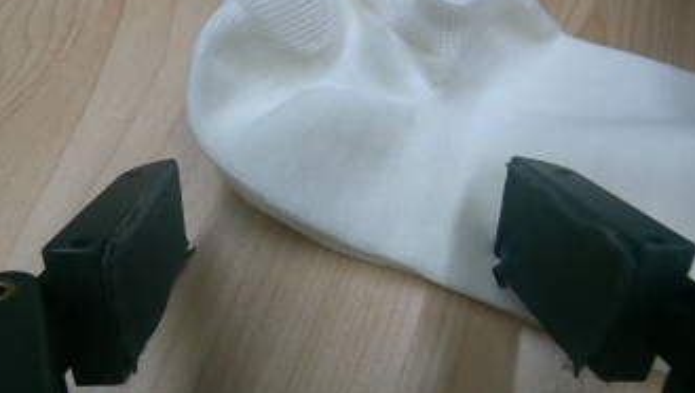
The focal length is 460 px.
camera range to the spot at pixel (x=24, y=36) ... 0.13 metres
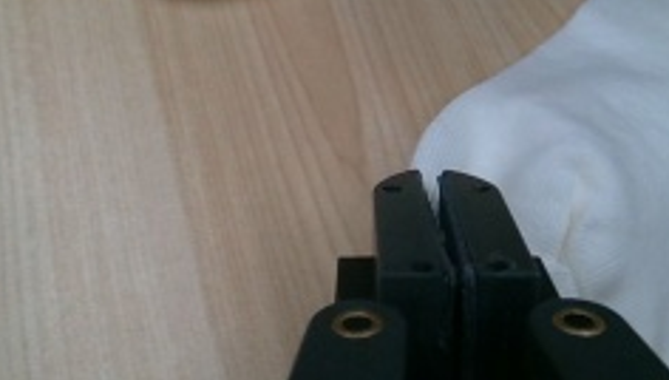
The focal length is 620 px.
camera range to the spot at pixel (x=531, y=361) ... 0.07 metres
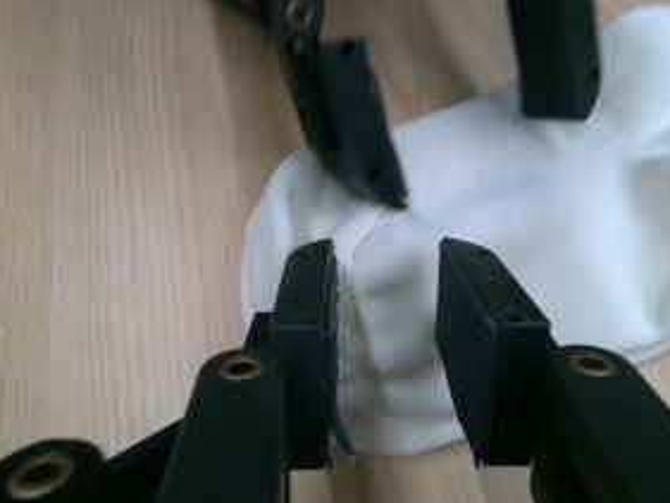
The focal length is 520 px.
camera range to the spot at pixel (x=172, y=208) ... 0.14 metres
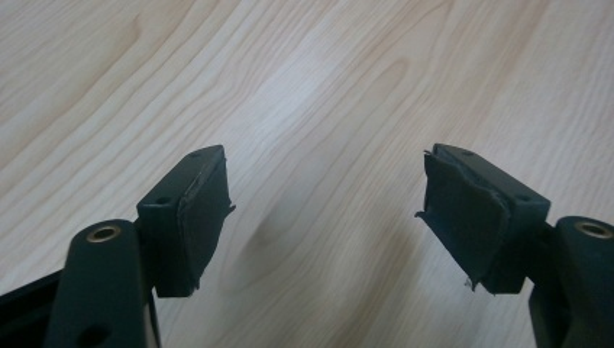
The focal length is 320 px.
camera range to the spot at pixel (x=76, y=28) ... 0.17 metres
